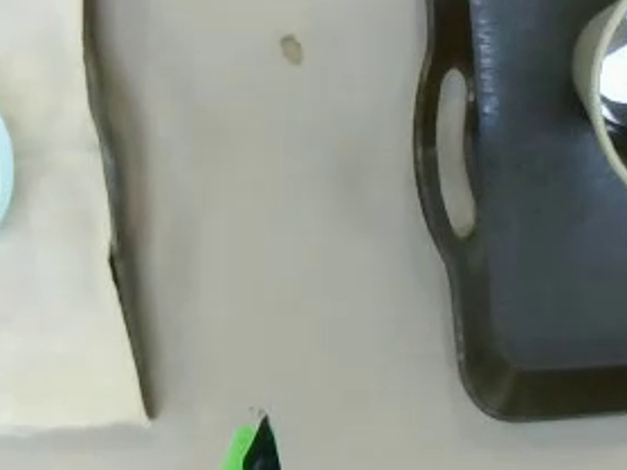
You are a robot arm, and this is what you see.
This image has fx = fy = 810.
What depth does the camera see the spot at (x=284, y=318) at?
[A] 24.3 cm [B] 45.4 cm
B
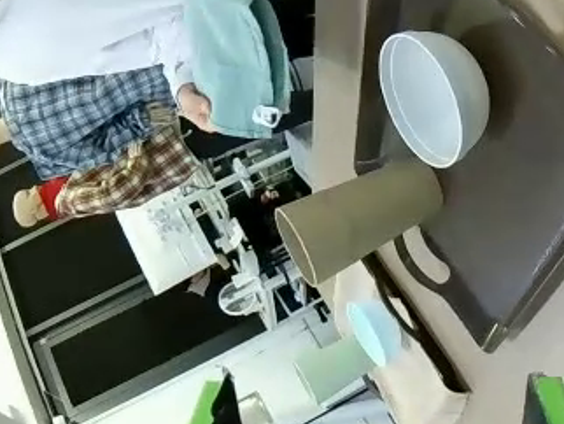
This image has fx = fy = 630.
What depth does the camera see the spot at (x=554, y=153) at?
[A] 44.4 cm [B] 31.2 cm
A
